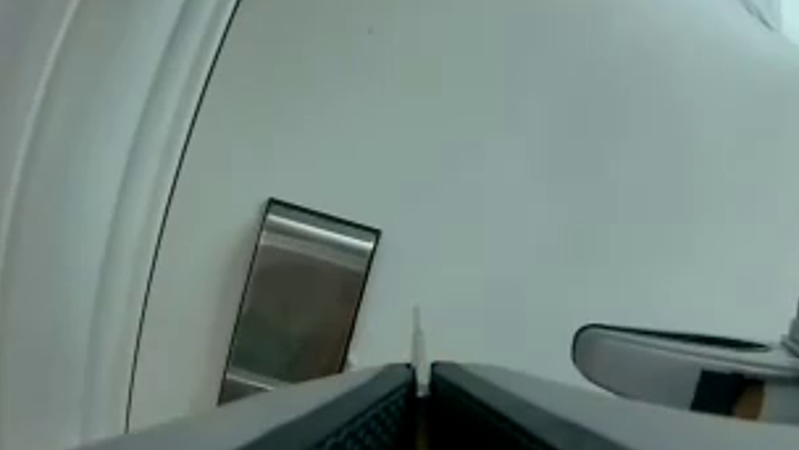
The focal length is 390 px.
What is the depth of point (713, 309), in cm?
26.8
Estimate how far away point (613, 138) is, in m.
0.26
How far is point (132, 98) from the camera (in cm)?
21.2
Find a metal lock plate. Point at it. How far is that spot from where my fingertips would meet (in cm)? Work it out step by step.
Where the fingertips would meet: pixel (430, 364), depth ≈ 11.0 cm
Metal lock plate: pixel (298, 301), depth ≈ 22.0 cm
Ahead = object depth - fingertip depth = 22.0 - 11.0 = 11.0 cm
Right of the fingertips ≈ -6.9 cm
Down from the fingertips ≈ 1.5 cm
Distance = sqrt(ahead^2 + right^2 + down^2) = sqrt(11.0^2 + (-6.9)^2 + 1.5^2) = 13.1 cm
